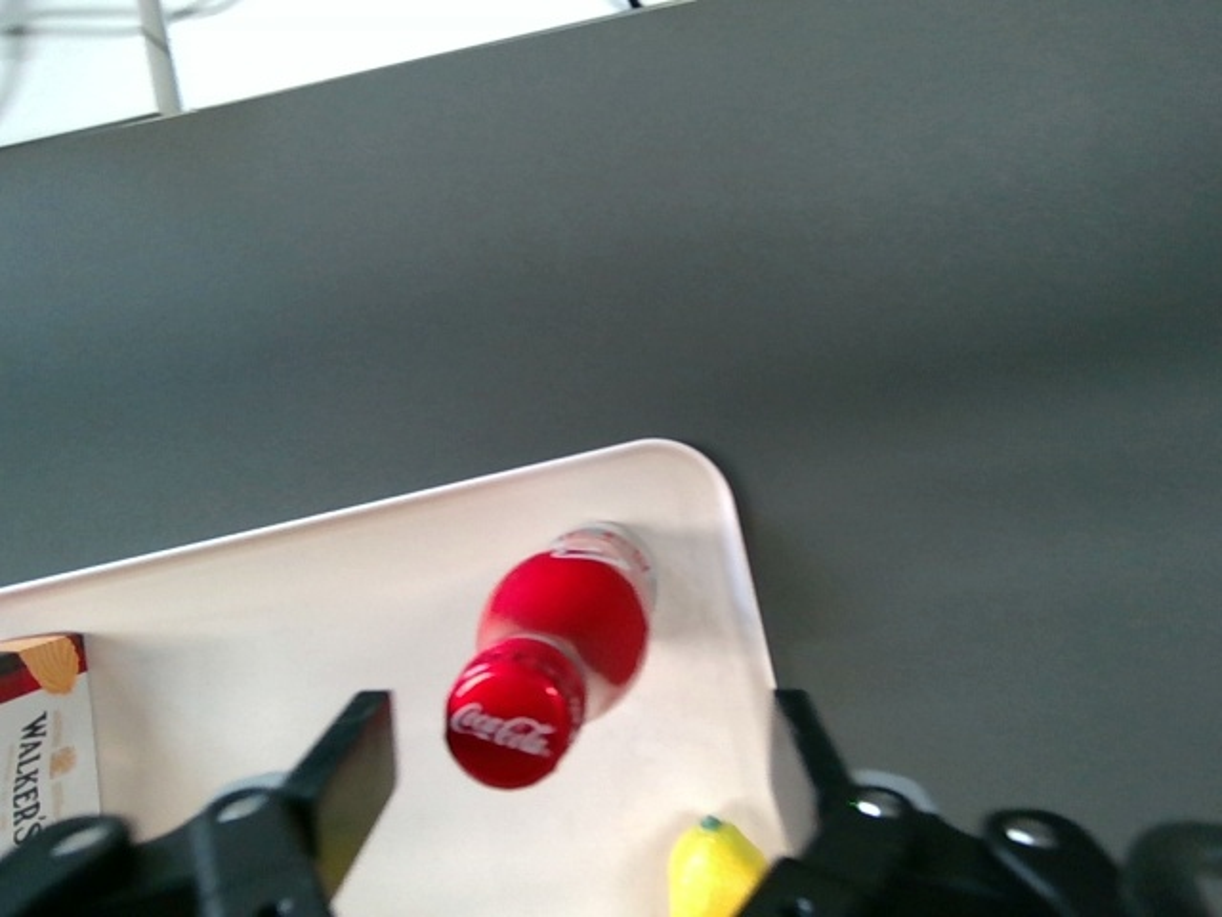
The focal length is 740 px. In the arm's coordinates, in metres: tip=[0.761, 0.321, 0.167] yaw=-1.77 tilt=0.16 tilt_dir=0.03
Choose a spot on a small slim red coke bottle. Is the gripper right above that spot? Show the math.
Small slim red coke bottle: pixel (552, 661)
Going straight down, the gripper lands at: (573, 712)
Gap right in the picture ≈ -0.004 m
Gap up in the picture ≈ 0.010 m
Picture right, in the arm's axes = (cos(yaw), sin(yaw)) = (cos(-1.77), sin(-1.77)) = (-0.198, -0.980)
Picture up, in the arm's axes = (-sin(yaw), cos(yaw)) = (0.980, -0.198)
Move = gap right · picture right + gap up · picture up = -0.004 · (-0.198, -0.980) + 0.010 · (0.980, -0.198) = (0.011, 0.002) m
Goal = tip + move = (0.761, 0.321) + (0.011, 0.002) = (0.772, 0.323) m
Length of the move = √(0.011² + 0.002²) = 0.011 m
Lined up (within 0.02 m)? 0.011 < 0.02, so yes
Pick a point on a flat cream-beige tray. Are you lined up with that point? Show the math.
Flat cream-beige tray: pixel (287, 595)
Going straight down, the gripper lands at: (573, 712)
Gap right in the picture ≈ -0.150 m
Gap up in the picture ≈ -0.001 m
Picture right, in the arm's axes = (cos(yaw), sin(yaw)) = (cos(-1.77), sin(-1.77)) = (-0.198, -0.980)
Picture up, in the arm's axes = (-sin(yaw), cos(yaw)) = (0.980, -0.198)
Move = gap right · picture right + gap up · picture up = -0.150 · (-0.198, -0.980) + (-0.001) · (0.980, -0.198) = (0.029, 0.147) m
Goal = tip + move = (0.761, 0.321) + (0.029, 0.147) = (0.790, 0.468) m
Length of the move = √(0.029² + 0.147²) = 0.150 m
Lined up (within 0.02 m)? 0.150 ≥ 0.02, so no
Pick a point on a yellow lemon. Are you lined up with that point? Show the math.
Yellow lemon: pixel (713, 872)
Going straight down, the gripper lands at: (573, 712)
Gap right in the picture ≈ 0.039 m
Gap up in the picture ≈ -0.105 m
Picture right, in the arm's axes = (cos(yaw), sin(yaw)) = (cos(-1.77), sin(-1.77)) = (-0.198, -0.980)
Picture up, in the arm's axes = (-sin(yaw), cos(yaw)) = (0.980, -0.198)
Move = gap right · picture right + gap up · picture up = 0.039 · (-0.198, -0.980) + (-0.105) · (0.980, -0.198) = (-0.111, -0.017) m
Goal = tip + move = (0.761, 0.321) + (-0.111, -0.017) = (0.650, 0.304) m
Length of the move = √((-0.111)² + (-0.017)²) = 0.112 m
Lined up (within 0.02 m)? 0.112 ≥ 0.02, so no
